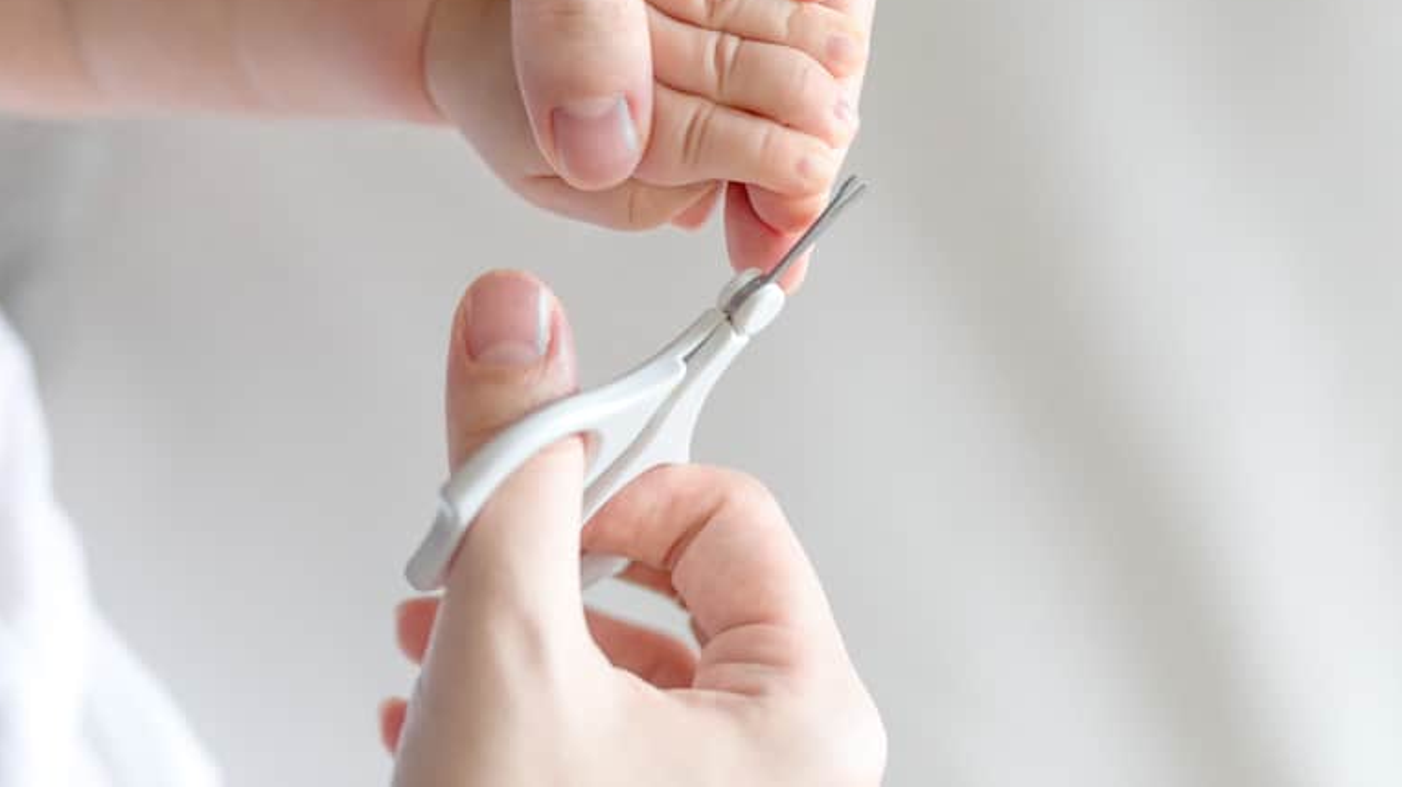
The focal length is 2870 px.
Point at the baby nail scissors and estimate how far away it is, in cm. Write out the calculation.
Pixel: (620, 412)
Edge pixels: (411, 581), (863, 192)
Apparent span = √((863 - 411)² + (581 - 192)²) = 596 px
Real span ≈ 9.0 cm
Depth = focal length × real span / apparent span = 2870 × 9.0 / 596 = 43.3 cm
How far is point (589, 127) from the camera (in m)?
0.45
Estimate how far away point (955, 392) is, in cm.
61.1
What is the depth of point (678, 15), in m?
0.49
